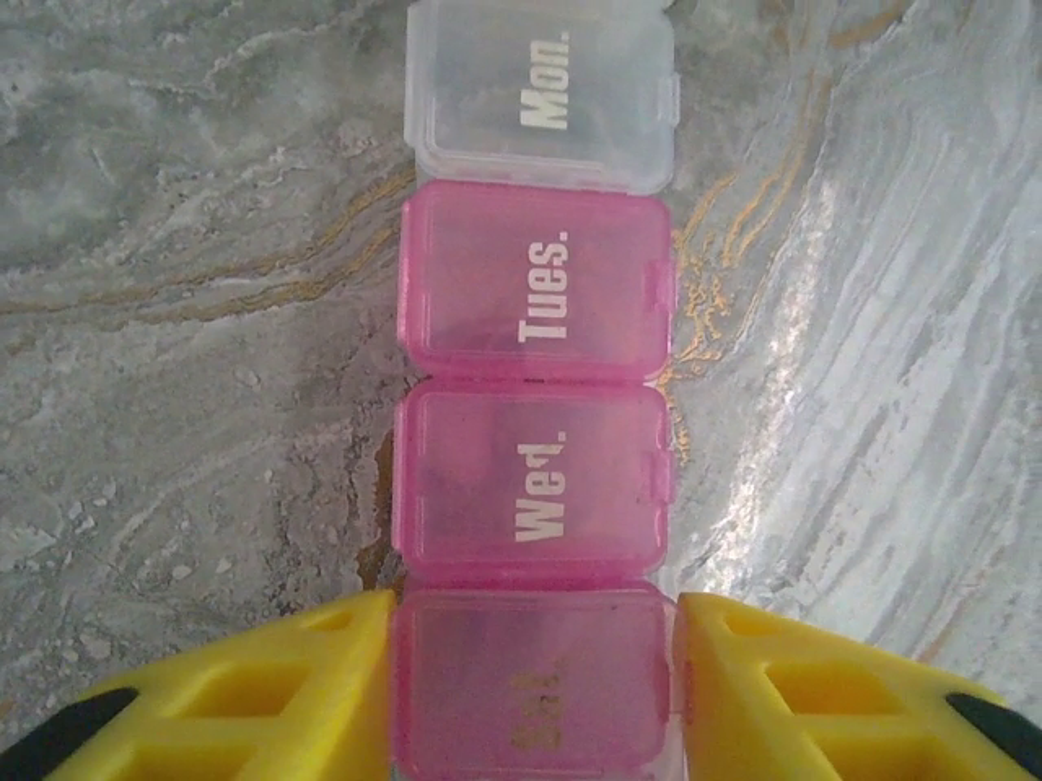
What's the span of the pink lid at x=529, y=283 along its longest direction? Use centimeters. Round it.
Around 4 centimeters.

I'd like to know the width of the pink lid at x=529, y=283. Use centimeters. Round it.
Around 3 centimeters.

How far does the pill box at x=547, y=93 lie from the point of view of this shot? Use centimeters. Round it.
Around 9 centimeters.

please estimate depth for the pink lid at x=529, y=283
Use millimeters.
Around 94 millimeters.

